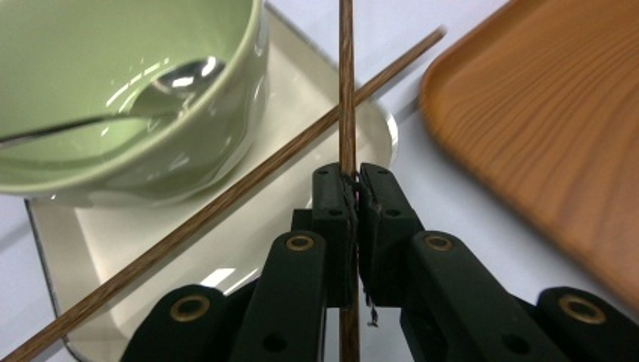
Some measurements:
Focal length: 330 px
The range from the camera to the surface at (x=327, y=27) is 18.6 centimeters.
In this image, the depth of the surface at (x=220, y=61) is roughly 16.9 centimeters.
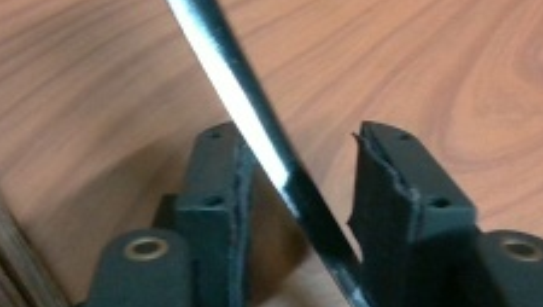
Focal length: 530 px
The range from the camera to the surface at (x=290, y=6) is 13.4 centimeters.
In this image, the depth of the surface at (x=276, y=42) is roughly 12.9 centimeters.
